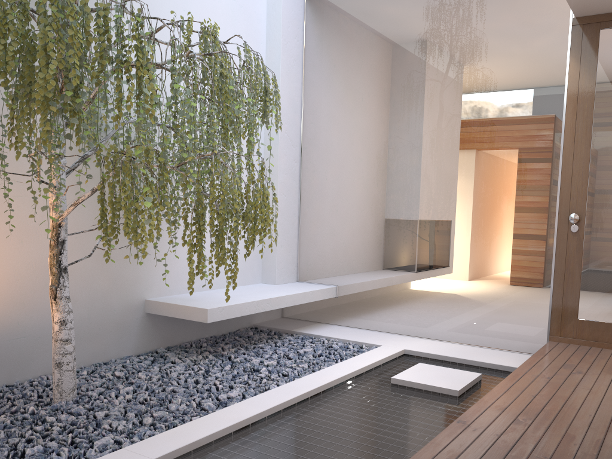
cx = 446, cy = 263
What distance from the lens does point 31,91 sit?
2001 millimetres

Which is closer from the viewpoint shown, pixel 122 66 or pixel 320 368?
pixel 122 66

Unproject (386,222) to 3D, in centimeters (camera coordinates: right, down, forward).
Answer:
(-56, -38, 458)

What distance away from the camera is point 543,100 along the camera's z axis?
3.90 meters

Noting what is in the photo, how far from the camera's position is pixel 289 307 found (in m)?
5.13

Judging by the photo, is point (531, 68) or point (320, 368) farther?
point (531, 68)

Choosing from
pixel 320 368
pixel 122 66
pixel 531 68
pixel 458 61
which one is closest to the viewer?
pixel 122 66

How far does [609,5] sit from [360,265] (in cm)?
291

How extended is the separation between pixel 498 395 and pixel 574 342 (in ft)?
4.50

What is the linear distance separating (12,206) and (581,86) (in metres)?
3.81

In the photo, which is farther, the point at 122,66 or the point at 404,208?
the point at 404,208

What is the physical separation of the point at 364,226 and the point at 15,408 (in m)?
2.74

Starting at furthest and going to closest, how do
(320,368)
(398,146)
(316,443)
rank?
1. (398,146)
2. (320,368)
3. (316,443)

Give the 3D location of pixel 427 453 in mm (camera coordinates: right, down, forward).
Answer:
(-68, 765, 2025)

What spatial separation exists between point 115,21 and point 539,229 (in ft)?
9.63

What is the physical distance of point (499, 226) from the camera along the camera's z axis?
4.11 meters

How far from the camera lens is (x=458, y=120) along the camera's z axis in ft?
13.8

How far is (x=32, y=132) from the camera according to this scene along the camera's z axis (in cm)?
203

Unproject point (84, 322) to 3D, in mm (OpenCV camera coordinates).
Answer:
(-2493, 406, 3462)

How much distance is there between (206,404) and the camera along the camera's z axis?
9.37 feet

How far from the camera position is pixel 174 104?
8.04 ft

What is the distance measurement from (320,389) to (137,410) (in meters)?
1.00

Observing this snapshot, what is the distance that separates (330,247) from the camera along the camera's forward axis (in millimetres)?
4863
